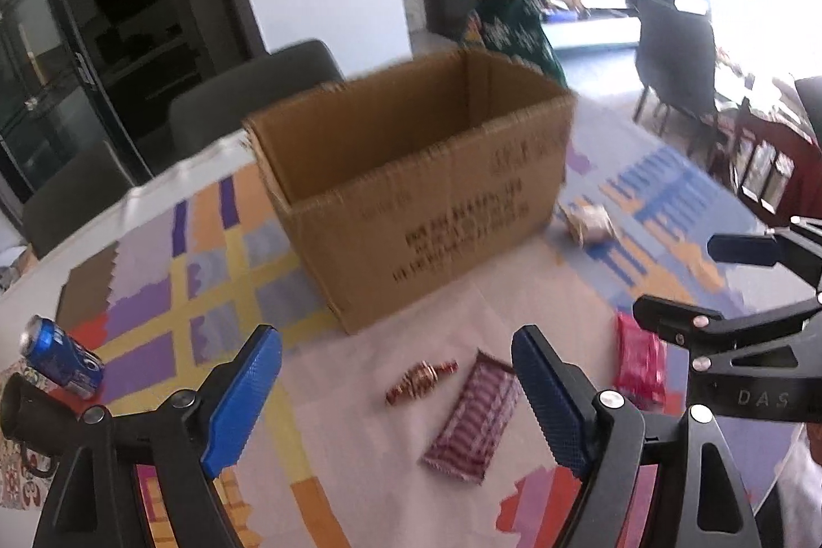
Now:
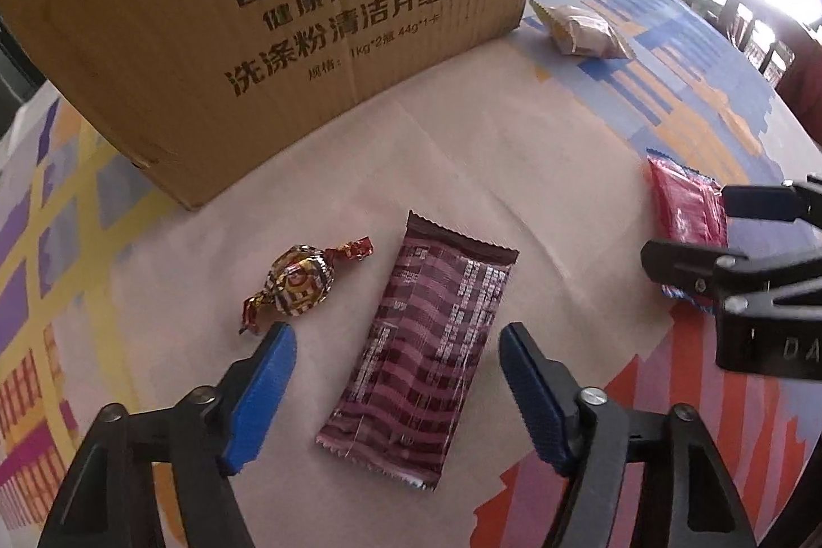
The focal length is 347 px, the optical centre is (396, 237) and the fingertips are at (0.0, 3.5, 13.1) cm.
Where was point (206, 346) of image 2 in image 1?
[358, 412]
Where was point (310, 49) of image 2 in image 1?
[433, 260]
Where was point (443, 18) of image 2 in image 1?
[502, 234]
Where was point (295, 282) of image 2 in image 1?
[422, 382]
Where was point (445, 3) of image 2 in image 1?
[504, 227]
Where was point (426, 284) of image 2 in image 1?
[484, 385]
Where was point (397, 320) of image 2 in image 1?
[468, 401]
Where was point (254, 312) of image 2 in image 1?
[395, 396]
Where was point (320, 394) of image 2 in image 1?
[426, 436]
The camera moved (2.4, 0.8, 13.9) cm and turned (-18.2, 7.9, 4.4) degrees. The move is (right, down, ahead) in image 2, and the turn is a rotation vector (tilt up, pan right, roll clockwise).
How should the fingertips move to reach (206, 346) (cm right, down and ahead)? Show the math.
In image 1: (358, 412)
Lens distortion: too large to triangulate
Depth by eye ~ 13.1 cm
Right of the camera ~ -8.4 cm
Down from the camera ~ 4.8 cm
From the fingertips = (right, down, depth) - fingertips = (-8.4, 4.8, 13.1) - (0.0, 3.5, 13.1) = (-8.4, 1.3, 0.0) cm
Between the fingers? no
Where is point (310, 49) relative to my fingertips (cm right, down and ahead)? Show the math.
In image 1: (433, 260)
Lens distortion: too large to triangulate
Depth by eye ~ 12.3 cm
Right of the camera ~ -3.5 cm
Down from the camera ~ -7.6 cm
From the fingertips = (right, down, depth) - fingertips = (-3.5, -7.6, 12.3) - (0.0, 3.5, 13.1) = (-3.5, -11.1, -0.8) cm
Between the fingers? no
